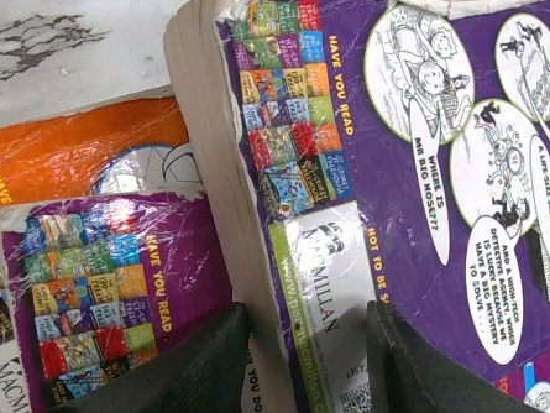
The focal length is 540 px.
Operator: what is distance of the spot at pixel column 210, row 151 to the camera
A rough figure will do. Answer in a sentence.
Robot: It's about 14 cm away.
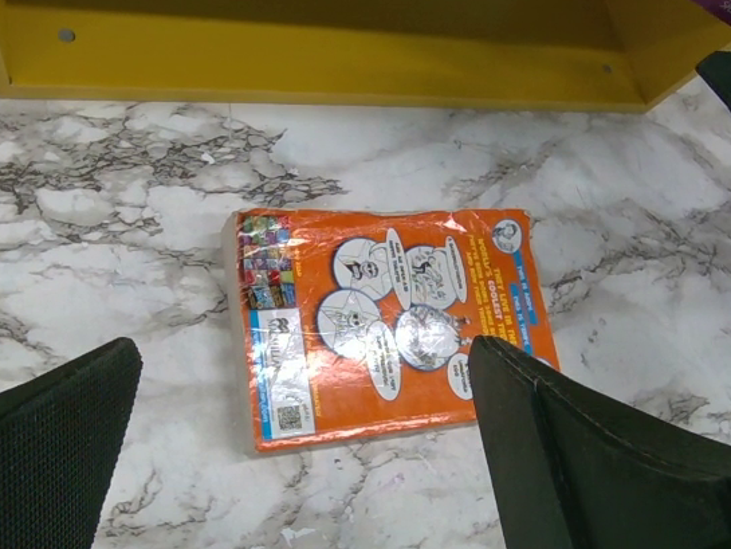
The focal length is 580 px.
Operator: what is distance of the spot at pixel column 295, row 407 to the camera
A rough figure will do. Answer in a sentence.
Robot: It's about 30 cm away.
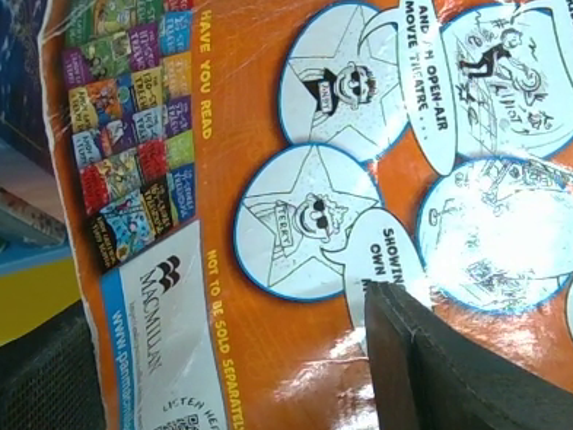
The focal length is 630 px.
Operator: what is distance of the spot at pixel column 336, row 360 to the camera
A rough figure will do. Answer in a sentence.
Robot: It's about 14 cm away.
